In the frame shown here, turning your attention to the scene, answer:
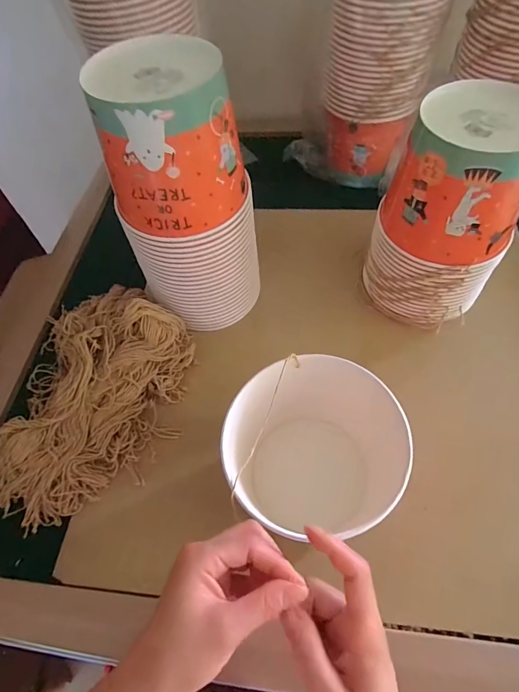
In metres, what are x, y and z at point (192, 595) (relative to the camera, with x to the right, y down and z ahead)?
(-0.041, 0.153, 0.236)

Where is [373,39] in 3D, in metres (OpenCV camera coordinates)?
(0.152, -0.408, 0.513)

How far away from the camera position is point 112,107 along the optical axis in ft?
1.054

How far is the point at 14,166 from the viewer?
3.487 feet

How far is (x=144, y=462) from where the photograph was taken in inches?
18.53

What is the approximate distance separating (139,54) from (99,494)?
465 millimetres

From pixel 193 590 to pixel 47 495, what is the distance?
289mm

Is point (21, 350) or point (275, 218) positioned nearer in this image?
point (21, 350)

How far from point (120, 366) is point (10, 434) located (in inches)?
5.86

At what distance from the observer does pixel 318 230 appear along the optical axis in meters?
0.663

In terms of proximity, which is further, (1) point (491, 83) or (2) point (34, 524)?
(2) point (34, 524)

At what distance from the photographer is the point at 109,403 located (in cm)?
47.3

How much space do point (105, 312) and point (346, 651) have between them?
0.452m

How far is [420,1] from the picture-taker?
48.4 centimetres

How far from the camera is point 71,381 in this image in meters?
0.479

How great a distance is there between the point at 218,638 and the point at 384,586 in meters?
0.242

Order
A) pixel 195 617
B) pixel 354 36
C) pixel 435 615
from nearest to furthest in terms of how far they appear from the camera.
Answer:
pixel 195 617 → pixel 435 615 → pixel 354 36

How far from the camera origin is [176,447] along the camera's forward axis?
1.599ft

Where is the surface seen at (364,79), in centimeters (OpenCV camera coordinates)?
(15.2, -38.8, 56.1)

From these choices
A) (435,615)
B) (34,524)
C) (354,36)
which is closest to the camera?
(435,615)

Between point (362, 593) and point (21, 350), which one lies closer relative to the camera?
point (362, 593)

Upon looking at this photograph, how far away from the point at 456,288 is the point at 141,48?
1.405ft

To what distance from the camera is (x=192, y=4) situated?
52.6 centimetres
